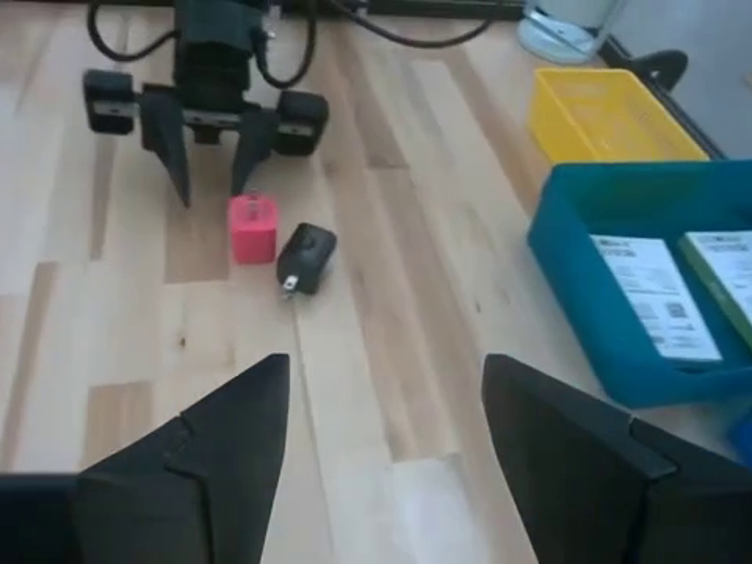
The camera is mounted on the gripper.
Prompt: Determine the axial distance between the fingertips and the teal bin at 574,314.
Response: 25.3 cm

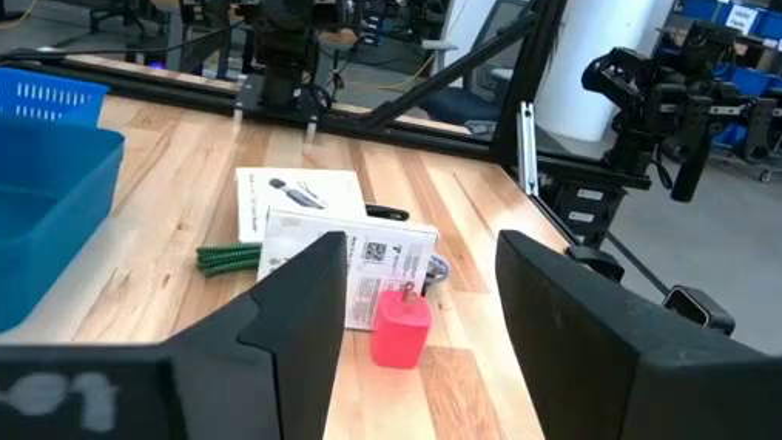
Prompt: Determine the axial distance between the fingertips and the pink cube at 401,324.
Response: 16.9 cm

